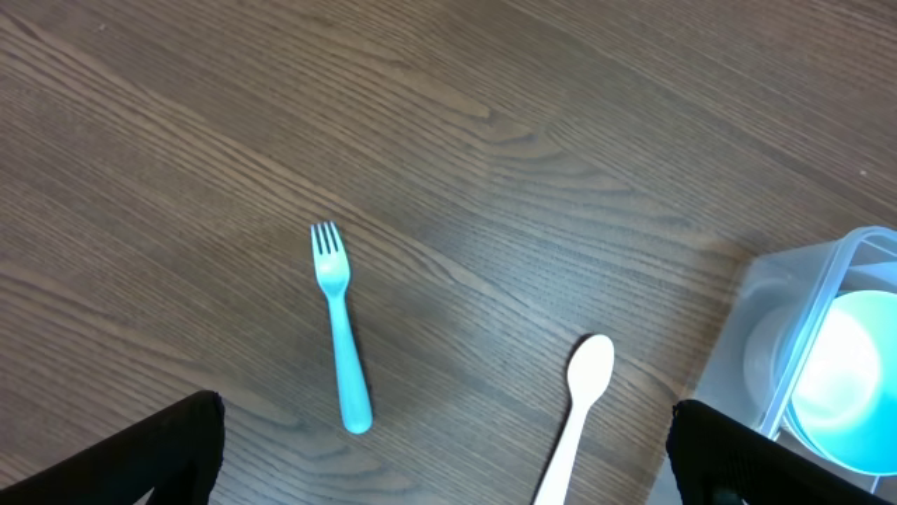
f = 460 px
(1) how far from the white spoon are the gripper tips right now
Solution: Approximately 28cm.
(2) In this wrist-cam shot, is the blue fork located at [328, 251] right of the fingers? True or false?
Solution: False.
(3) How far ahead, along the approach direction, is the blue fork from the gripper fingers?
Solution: Approximately 24cm.
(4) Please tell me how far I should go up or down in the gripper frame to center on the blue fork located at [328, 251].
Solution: Down 8cm.
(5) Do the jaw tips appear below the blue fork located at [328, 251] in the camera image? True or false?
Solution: True.
